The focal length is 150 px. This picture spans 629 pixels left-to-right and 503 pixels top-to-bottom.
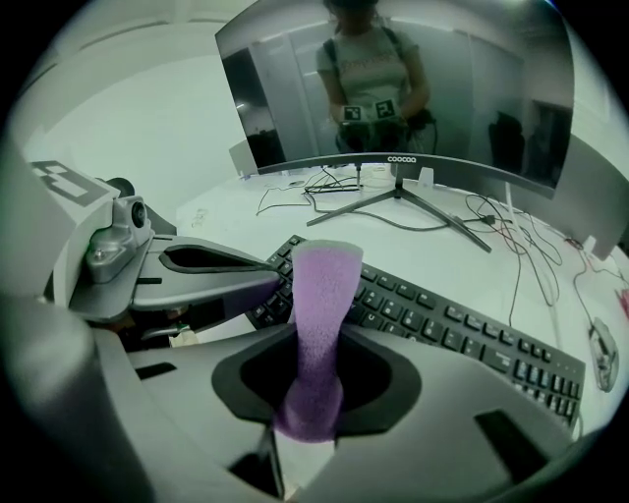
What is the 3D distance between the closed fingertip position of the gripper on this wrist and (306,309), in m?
0.02

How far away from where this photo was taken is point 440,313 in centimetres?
9.9

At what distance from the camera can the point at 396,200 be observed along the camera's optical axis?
307 mm

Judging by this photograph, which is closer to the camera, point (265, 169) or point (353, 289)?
point (353, 289)

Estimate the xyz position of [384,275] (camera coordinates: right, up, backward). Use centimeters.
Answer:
(6.6, -2.5, -14.0)

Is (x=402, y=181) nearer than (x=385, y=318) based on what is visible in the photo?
No

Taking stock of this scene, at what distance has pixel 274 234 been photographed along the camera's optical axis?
0.30 metres

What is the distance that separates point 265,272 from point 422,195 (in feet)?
1.30

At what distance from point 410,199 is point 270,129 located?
1.037 feet

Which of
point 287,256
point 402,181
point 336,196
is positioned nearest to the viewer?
point 287,256

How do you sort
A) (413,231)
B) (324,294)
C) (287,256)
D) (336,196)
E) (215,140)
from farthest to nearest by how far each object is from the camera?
1. (215,140)
2. (336,196)
3. (413,231)
4. (287,256)
5. (324,294)

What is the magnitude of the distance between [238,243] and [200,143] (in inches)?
65.82

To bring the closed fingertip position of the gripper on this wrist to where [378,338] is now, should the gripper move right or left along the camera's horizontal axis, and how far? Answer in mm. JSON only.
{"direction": "right", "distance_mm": 40}

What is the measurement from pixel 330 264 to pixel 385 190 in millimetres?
362

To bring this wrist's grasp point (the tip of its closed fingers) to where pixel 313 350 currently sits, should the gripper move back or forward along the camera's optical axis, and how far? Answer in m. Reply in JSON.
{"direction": "back", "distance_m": 0.022}

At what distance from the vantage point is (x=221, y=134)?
1.14 metres

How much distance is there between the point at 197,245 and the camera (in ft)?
0.33

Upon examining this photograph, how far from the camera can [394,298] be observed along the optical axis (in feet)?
0.40

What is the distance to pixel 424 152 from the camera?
171mm

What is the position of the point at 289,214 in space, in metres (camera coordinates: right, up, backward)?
(-0.071, 0.090, -0.357)

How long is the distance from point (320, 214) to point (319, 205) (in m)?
0.05

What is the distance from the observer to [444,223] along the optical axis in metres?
0.22

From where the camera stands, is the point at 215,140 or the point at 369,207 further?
the point at 215,140

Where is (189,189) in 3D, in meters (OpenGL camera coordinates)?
(-1.287, 0.618, -1.136)

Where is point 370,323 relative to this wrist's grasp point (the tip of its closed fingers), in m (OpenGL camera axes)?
(0.050, -0.007, -0.005)

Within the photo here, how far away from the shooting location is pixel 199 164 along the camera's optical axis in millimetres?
1130

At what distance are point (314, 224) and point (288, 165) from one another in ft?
0.45
